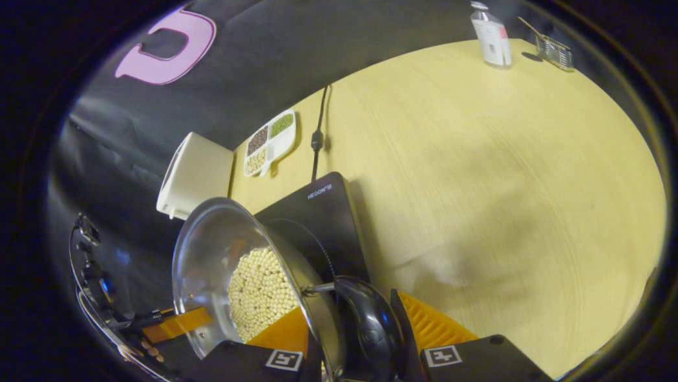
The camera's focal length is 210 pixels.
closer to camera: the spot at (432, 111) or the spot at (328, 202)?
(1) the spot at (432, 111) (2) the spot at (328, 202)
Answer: (2)
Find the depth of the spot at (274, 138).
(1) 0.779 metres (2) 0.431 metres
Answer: (2)
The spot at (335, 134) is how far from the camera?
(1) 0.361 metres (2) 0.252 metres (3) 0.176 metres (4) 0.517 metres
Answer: (1)
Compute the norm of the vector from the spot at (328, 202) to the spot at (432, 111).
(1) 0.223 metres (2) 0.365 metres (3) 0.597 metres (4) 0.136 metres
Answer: (1)
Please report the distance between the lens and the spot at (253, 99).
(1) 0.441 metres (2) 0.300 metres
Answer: (1)
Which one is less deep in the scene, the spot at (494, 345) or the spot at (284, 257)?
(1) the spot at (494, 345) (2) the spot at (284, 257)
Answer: (1)
